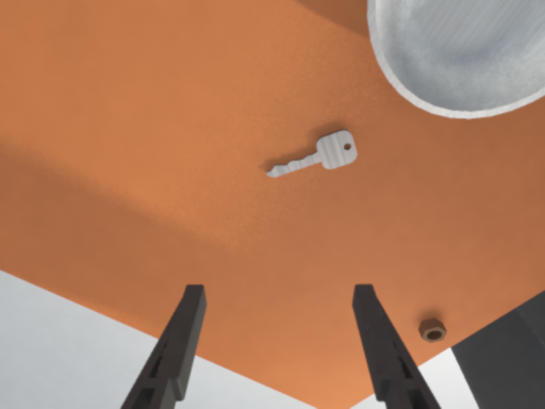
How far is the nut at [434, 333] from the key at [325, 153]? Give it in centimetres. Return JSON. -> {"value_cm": 17.2}
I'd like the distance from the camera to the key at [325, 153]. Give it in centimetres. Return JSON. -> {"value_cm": 18.0}
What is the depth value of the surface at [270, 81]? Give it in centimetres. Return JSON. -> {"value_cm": 16.5}
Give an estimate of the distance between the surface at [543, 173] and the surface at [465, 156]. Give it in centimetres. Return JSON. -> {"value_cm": 4.6}
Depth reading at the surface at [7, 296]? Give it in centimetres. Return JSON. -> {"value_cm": 138.9}
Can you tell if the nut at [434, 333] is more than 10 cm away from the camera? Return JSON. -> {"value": true}
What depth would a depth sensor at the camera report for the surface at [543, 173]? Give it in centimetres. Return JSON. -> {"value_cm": 18.5}
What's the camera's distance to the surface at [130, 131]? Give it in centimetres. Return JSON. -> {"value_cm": 18.1}
